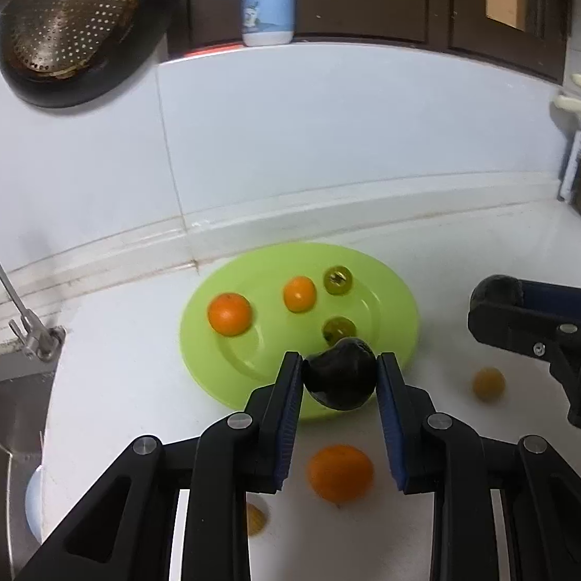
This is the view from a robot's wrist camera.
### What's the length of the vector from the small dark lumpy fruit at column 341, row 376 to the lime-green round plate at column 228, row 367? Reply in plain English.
Roughly 6.5 inches in a straight line.

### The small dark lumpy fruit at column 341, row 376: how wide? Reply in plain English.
Somewhere near 1.1 inches.

